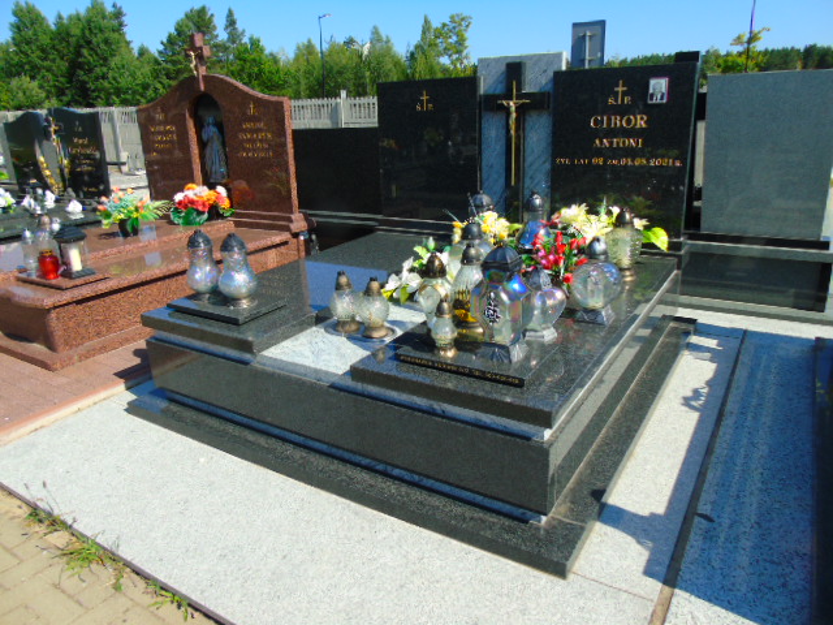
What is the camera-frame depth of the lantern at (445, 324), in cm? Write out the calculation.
Opposite edges: (444, 297), (444, 357)
Physical size across the line of sight ≈ 20.2 cm
Size in pixels = 357 - 297 = 60 px
Focal length ≈ 600 px
Distance from the camera = focal length × physical size / size in pixels = 600 × 20.2 / 60 = 202.0 cm
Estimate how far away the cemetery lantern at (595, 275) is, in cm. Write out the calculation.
Opposite edges: (601, 237), (577, 320)
Physical size across the line of sight ≈ 35.9 cm
Size in pixels = √((601 - 577)² + (320 - 237)²) = 86 px
Distance from the camera = focal length × physical size / size in pixels = 600 × 35.9 / 86 = 250.5 cm
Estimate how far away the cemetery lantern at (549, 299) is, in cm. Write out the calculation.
Opposite edges: (545, 269), (545, 342)
Physical size across the line of sight ≈ 26.4 cm
Size in pixels = 342 - 269 = 73 px
Distance from the camera = focal length × physical size / size in pixels = 600 × 26.4 / 73 = 217.0 cm
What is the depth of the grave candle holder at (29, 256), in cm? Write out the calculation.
Opposite edges: (26, 229), (33, 277)
Physical size across the line of sight ≈ 32.2 cm
Size in pixels = √((33 - 26)² + (277 - 229)²) = 49 px
Distance from the camera = focal length × physical size / size in pixels = 600 × 32.2 / 49 = 394.3 cm
